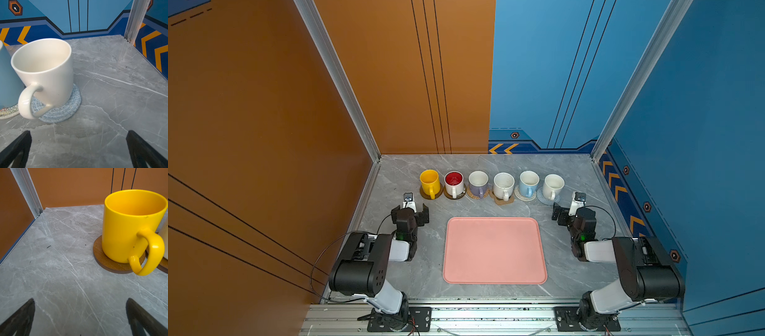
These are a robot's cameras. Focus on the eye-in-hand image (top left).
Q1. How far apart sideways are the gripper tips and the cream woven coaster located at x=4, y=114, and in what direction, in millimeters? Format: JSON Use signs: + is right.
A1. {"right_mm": -147}

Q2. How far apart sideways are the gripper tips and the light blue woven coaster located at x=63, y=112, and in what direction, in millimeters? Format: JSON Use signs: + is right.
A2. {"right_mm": -30}

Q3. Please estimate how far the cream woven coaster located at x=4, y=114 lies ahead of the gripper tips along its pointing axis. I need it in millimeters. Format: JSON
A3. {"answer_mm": 79}

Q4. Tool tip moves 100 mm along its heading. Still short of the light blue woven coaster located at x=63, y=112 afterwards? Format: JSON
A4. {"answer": false}

